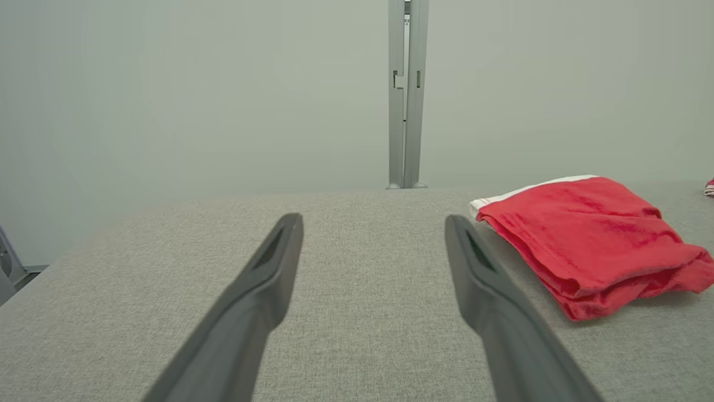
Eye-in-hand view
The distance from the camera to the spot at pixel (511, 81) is 751 mm.
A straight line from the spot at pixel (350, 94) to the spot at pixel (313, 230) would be 446 mm long.
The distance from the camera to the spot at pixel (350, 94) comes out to 756 mm.
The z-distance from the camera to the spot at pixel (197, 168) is 814 mm.
